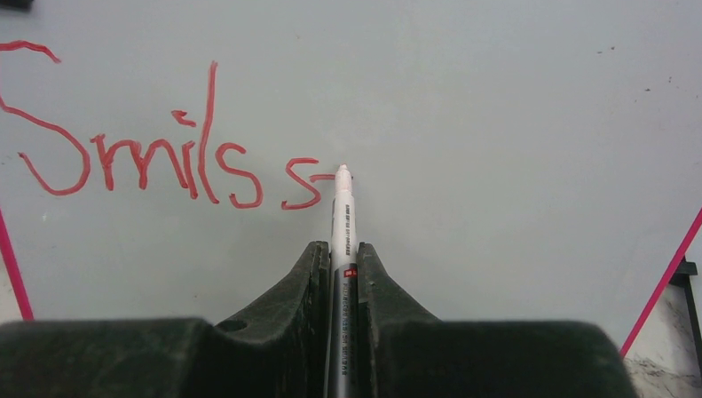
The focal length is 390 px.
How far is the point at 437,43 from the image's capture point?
0.618ft

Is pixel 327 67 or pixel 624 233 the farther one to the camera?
pixel 624 233

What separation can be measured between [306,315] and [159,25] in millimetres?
157

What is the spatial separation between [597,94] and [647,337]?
0.983ft

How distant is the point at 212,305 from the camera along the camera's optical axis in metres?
0.244

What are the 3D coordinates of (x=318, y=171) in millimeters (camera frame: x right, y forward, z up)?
(-18, 212, 15)

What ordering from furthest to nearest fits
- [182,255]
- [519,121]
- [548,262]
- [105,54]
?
1. [548,262]
2. [182,255]
3. [519,121]
4. [105,54]

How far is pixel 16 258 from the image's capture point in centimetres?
22.1

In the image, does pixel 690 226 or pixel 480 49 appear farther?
pixel 690 226

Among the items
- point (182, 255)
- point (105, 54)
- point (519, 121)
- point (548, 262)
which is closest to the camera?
point (105, 54)

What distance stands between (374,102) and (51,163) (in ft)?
0.558

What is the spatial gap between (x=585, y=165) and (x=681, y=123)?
5.8cm

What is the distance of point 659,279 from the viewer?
26.2 centimetres

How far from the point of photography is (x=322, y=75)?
191 millimetres

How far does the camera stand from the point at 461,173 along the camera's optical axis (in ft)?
0.715

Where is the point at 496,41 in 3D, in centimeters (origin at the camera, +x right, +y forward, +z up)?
(7.2, 19.0, 7.8)

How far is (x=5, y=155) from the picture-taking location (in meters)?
0.197

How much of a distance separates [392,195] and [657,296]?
8.48 inches

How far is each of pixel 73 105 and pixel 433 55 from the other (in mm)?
178

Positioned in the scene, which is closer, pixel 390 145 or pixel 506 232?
pixel 390 145

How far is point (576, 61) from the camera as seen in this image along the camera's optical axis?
0.644 feet

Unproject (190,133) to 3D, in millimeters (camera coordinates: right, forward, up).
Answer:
(-82, 199, 33)

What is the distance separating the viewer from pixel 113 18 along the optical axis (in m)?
0.174
